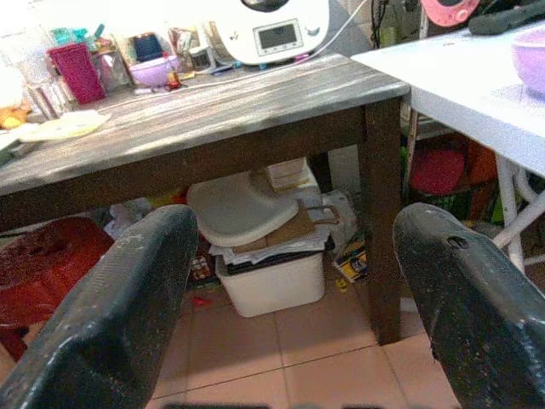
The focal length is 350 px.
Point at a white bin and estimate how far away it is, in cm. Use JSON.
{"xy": [288, 285], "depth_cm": 103.2}
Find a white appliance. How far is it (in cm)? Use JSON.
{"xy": [261, 31], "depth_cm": 85.1}
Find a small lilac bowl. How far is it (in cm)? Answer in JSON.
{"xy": [529, 44], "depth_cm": 34.1}
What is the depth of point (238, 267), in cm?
98.8
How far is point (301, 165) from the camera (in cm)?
111.6
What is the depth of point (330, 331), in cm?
100.3
